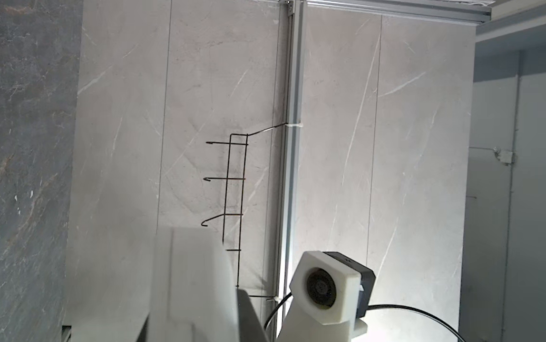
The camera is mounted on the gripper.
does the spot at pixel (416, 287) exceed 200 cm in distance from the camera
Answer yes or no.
no

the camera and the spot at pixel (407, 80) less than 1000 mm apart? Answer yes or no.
yes

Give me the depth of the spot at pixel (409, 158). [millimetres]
884 mm

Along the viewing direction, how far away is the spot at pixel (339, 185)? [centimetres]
83.4 cm

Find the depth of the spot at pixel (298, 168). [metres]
0.793 m

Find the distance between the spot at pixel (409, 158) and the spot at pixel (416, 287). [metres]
0.299 m

